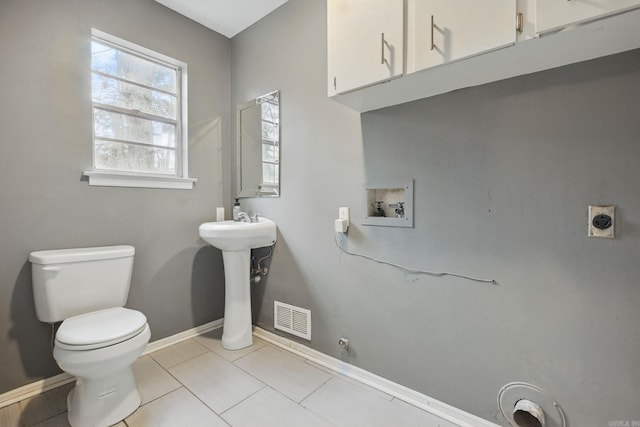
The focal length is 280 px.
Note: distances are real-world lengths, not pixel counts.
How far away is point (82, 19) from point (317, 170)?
5.61ft

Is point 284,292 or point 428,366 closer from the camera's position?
point 428,366

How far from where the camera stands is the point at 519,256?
121 centimetres

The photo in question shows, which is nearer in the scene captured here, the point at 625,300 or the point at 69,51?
the point at 625,300

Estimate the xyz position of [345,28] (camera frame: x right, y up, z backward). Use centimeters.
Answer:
(12, 90, -137)

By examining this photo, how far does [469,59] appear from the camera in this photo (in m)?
1.05

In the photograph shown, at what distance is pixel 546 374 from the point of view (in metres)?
1.17

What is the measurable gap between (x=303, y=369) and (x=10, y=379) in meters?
1.59

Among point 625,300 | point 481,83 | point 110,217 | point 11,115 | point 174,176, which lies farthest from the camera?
point 174,176

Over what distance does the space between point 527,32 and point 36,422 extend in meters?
2.66

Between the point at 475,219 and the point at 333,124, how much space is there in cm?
102

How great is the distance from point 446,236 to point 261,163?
1.50m

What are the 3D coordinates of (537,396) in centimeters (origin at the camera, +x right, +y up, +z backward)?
(92, -78, -118)

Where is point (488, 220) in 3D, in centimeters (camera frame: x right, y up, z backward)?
(77, -3, -128)

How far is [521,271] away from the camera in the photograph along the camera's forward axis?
121 centimetres

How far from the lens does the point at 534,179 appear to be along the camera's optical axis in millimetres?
1177

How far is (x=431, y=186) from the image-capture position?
1433 millimetres

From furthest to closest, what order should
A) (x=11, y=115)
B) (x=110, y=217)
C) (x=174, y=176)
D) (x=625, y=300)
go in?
1. (x=174, y=176)
2. (x=110, y=217)
3. (x=11, y=115)
4. (x=625, y=300)

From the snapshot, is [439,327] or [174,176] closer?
[439,327]

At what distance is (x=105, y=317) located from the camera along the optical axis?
4.92ft

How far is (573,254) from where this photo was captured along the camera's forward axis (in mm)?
1108

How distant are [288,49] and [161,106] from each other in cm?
108

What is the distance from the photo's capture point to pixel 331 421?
1.38m
